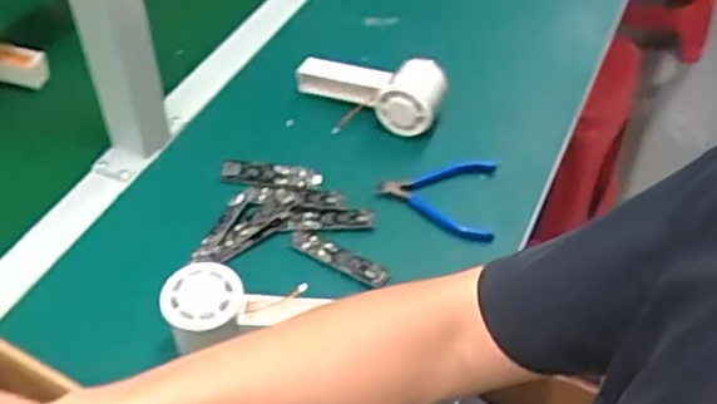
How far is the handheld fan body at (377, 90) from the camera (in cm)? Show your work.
Edge pixels: (297, 86), (447, 87)
Real size across the line of sight ~ 15.3 cm
Apparent size = sqrt((447 - 297)**2 + (87 - 86)**2) = 150 px
Focal length ~ 760 px
Distance = focal length * real size / apparent size = 760 * 15.3 / 150 = 77.5 cm
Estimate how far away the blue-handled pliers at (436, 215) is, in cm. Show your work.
Edge pixels: (379, 186), (494, 237)
Real size across the line of sight ~ 11.8 cm
Apparent size = sqrt((494 - 379)**2 + (237 - 186)**2) = 126 px
Distance = focal length * real size / apparent size = 760 * 11.8 / 126 = 71.2 cm
